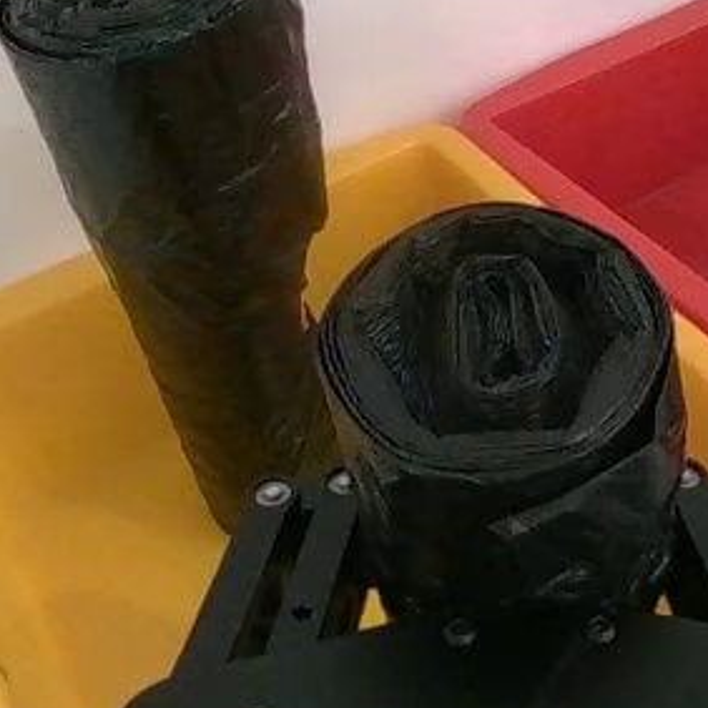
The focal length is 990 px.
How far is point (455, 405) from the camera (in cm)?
11.7
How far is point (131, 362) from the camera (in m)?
0.280
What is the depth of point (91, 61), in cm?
16.9
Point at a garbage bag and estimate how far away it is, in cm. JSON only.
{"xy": [164, 81], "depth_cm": 17.4}
